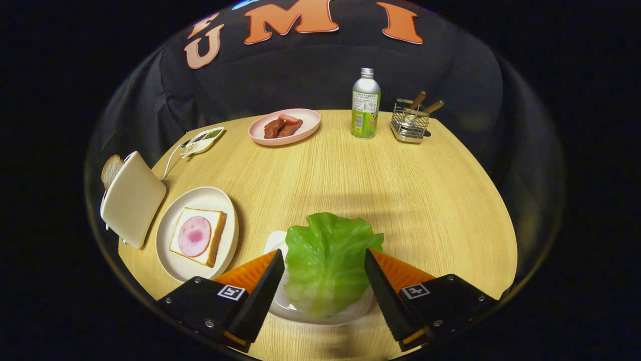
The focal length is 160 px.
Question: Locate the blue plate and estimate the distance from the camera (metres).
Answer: No blue plate in view, so I can't say.

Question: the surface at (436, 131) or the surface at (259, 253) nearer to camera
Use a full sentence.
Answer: In the comparison between the surface at (436, 131) and the surface at (259, 253), the closer to the camera is the surface at (259, 253).

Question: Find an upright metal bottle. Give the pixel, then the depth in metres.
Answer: (366, 103), 0.291 metres

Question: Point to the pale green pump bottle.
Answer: I can't spot any pale green pump bottle.

